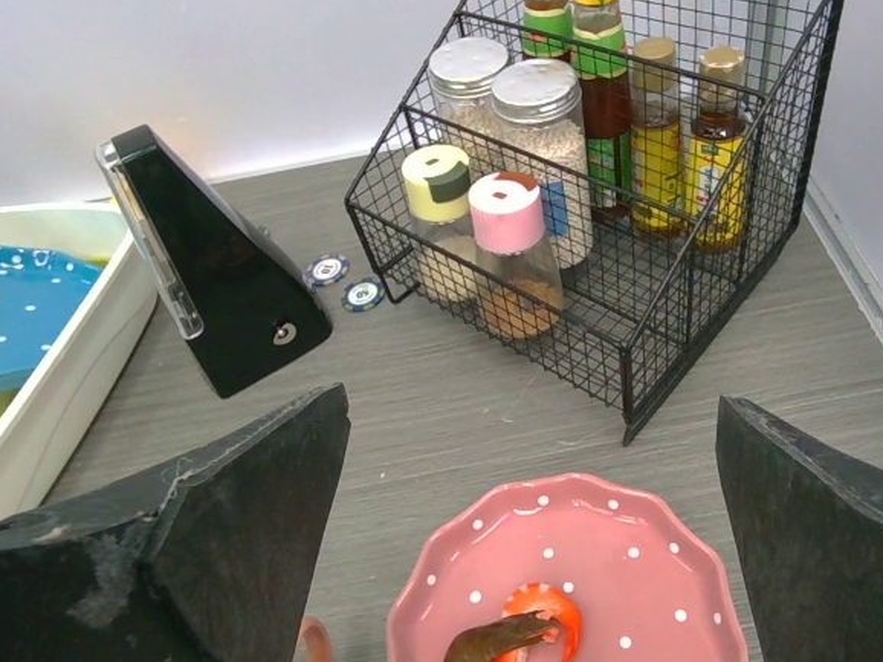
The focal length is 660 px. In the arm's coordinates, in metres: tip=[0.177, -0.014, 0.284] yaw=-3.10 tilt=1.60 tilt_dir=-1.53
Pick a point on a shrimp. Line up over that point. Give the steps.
Shrimp: pixel (540, 600)
Where the gripper would land: below the picture
Gap right in the picture ~ -0.038 m
Gap up in the picture ~ 0.048 m
Picture right, in the arm's axes = (cos(yaw), sin(yaw)) = (cos(-3.10), sin(-3.10)) = (-0.999, -0.042)
Picture up, in the arm's axes = (-sin(yaw), cos(yaw)) = (0.042, -0.999)
Move = gap right * picture right + gap up * picture up = -0.038 * (-0.999, -0.042) + 0.048 * (0.042, -0.999) = (0.040, -0.046) m
New position = tip + move = (0.177, -0.014) + (0.040, -0.046) = (0.217, -0.060) m
Distance to move = sqrt(0.040**2 + (-0.046)**2) = 0.061 m
Lined up to begin with (within 0.02 m)? 0.061 >= 0.02, so no
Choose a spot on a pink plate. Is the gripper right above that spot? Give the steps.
Pink plate: pixel (572, 531)
Where the gripper would land: below the picture
Gap right in the picture ~ -0.019 m
Gap up in the picture ~ 0.094 m
Picture right, in the arm's axes = (cos(yaw), sin(yaw)) = (cos(-3.10), sin(-3.10)) = (-0.999, -0.042)
Picture up, in the arm's axes = (-sin(yaw), cos(yaw)) = (0.042, -0.999)
Move = gap right * picture right + gap up * picture up = -0.019 * (-0.999, -0.042) + 0.094 * (0.042, -0.999) = (0.023, -0.093) m
New position = tip + move = (0.177, -0.014) + (0.023, -0.093) = (0.200, -0.107) m
Distance to move = sqrt(0.023**2 + (-0.093)**2) = 0.096 m
Lined up (within 0.02 m)? 0.096 >= 0.02, so no
